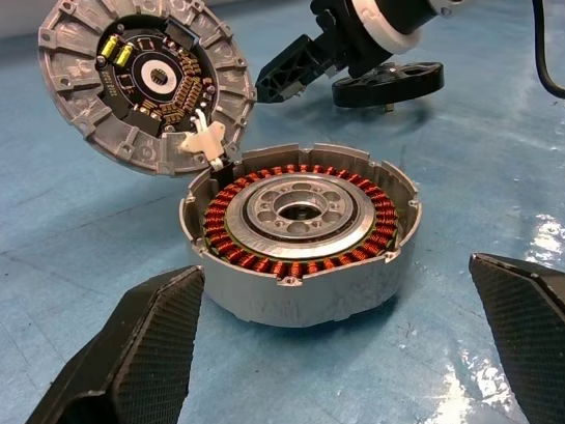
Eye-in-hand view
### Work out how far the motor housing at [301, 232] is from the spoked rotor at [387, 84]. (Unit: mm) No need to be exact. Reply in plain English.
Straight line: 164mm.

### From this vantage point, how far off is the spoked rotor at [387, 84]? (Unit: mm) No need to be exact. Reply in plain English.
273mm from the camera.

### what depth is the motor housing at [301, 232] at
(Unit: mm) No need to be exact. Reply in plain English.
It's roughly 154mm from the lens.

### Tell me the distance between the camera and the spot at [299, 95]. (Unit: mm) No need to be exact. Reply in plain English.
Its depth is about 329mm.

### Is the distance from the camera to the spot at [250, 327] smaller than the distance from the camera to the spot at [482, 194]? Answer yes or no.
yes

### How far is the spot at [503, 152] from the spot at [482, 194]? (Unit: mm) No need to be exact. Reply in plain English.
They're about 54mm apart.

